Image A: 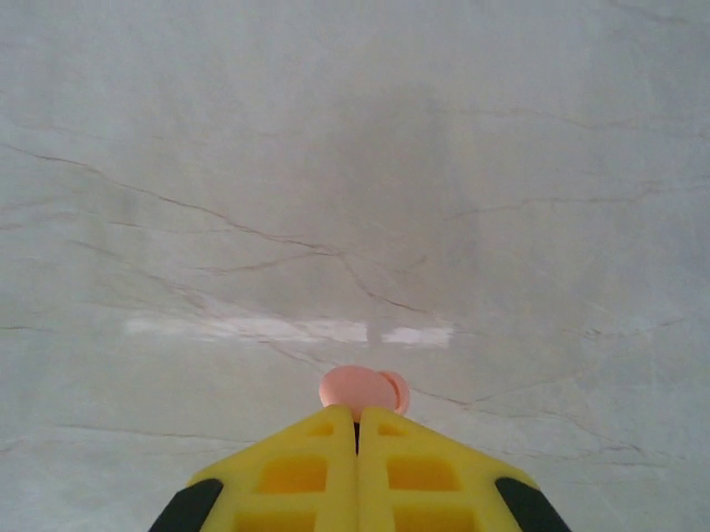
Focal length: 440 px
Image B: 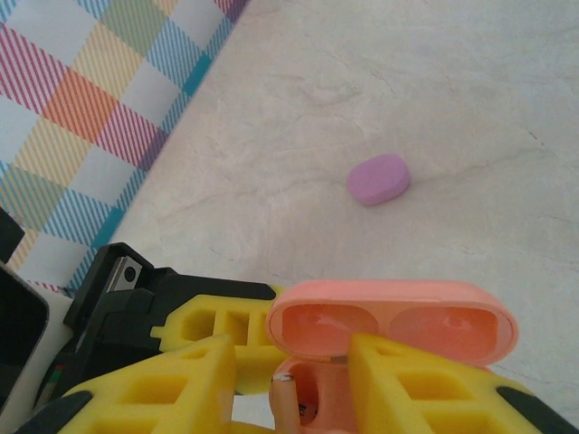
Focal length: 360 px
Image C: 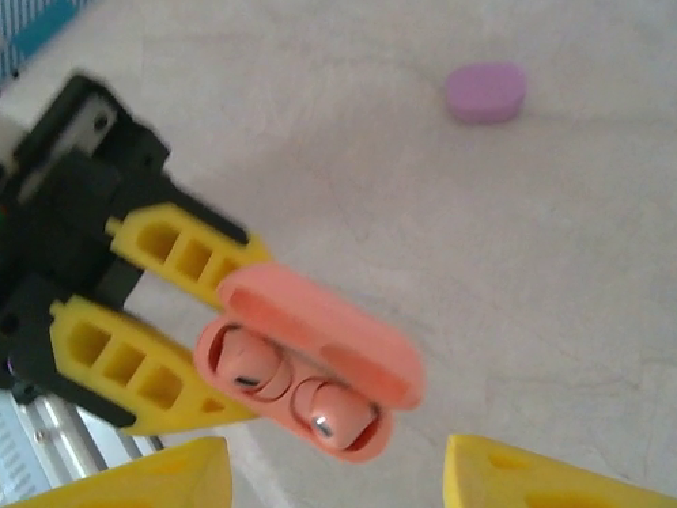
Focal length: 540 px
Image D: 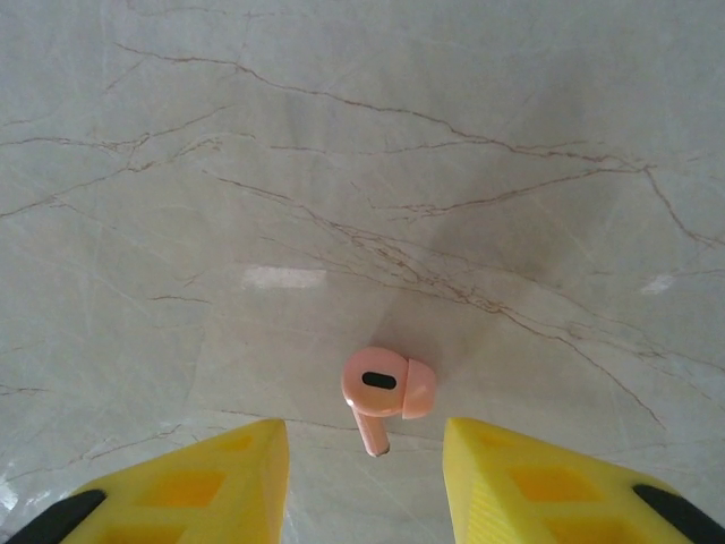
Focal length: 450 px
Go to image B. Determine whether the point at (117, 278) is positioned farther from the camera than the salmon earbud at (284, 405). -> Yes
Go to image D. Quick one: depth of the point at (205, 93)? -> Approximately 9.1 cm.
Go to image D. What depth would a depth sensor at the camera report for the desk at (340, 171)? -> Looks like 9.1 cm.
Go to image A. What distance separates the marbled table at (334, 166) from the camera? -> The depth is 12.0 cm.
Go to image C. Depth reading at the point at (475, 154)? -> Somewhere near 41.1 cm.
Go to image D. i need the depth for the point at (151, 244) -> Looks like 11.2 cm.
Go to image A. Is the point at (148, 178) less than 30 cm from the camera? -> Yes
